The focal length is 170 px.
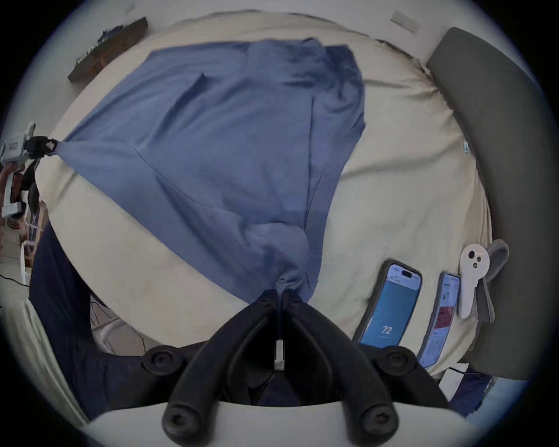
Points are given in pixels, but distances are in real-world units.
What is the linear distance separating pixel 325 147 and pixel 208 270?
0.590 ft

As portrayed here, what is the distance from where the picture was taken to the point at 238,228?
0.470ft

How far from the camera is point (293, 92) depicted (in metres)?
0.18

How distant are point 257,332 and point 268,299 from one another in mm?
27

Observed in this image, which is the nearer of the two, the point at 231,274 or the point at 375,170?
the point at 231,274

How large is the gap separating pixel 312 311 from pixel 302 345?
0.02m

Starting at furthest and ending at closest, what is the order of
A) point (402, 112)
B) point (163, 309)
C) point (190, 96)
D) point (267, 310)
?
1. point (402, 112)
2. point (190, 96)
3. point (163, 309)
4. point (267, 310)

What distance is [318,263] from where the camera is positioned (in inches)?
6.00

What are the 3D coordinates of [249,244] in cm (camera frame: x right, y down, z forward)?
(-2.5, 1.7, 14.1)

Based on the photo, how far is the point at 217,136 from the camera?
0.534 feet

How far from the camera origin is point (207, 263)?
146 millimetres

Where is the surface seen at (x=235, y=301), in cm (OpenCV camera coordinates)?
(-4.2, 7.4, 14.4)

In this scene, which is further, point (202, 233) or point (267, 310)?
point (202, 233)

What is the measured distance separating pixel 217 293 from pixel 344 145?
21.6 cm

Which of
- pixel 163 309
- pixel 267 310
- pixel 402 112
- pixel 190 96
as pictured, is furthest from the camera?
pixel 402 112

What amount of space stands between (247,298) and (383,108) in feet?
1.18

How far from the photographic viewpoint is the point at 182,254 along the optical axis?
147 millimetres

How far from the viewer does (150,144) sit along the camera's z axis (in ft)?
0.51

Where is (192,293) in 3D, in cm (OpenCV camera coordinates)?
(-8.9, 7.1, 14.4)

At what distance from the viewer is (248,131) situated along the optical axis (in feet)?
0.55

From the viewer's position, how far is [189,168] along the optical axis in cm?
15.5

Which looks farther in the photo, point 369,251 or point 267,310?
point 369,251

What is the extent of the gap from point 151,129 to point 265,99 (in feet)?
0.52
